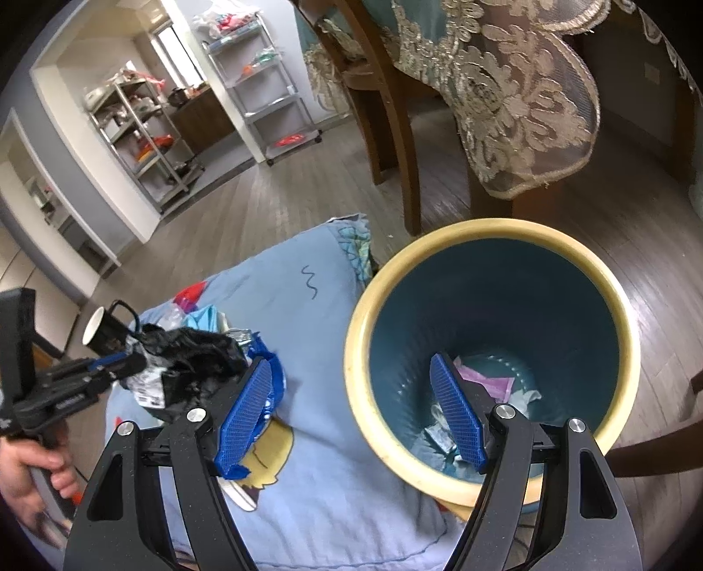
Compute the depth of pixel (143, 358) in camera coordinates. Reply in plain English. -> About 18.0 cm.
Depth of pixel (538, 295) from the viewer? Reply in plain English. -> Depth: 25.9 cm.
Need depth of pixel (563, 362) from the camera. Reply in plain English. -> The depth is 25.6 cm.
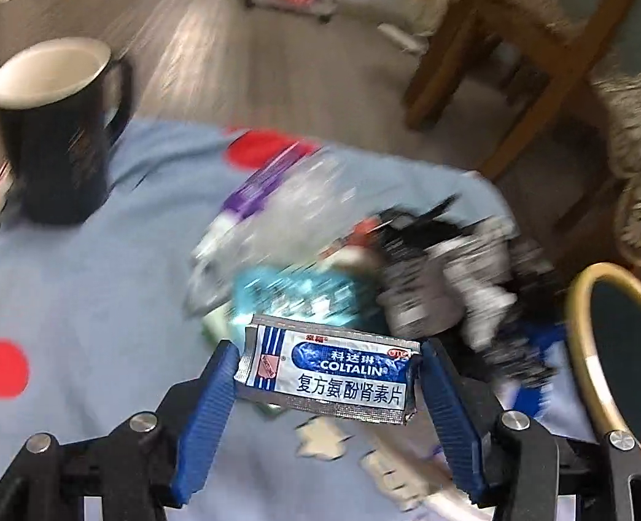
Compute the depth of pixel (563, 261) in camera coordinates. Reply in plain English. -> About 52.3 cm.
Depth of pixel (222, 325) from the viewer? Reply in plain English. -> Depth: 21.6 cm.
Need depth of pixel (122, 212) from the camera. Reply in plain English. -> The depth is 25.3 cm.
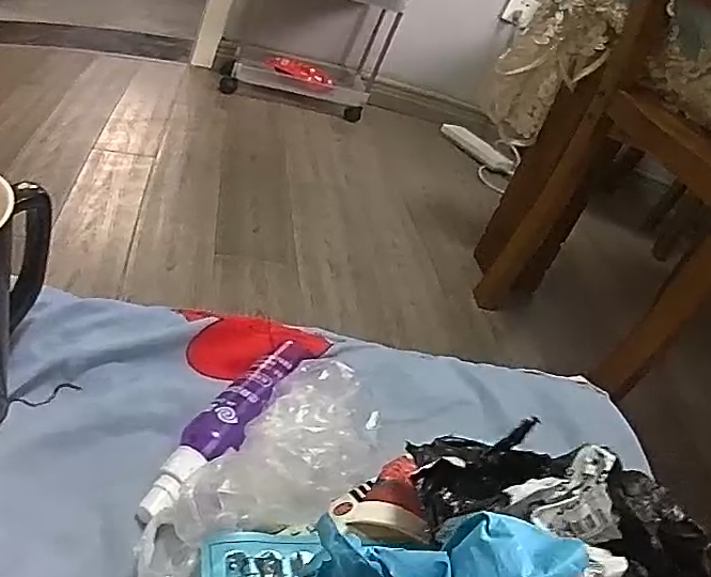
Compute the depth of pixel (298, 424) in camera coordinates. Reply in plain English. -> About 28.3 cm.
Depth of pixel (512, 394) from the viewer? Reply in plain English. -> Depth: 43.1 cm.
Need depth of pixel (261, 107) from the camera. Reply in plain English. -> The depth is 145.3 cm.
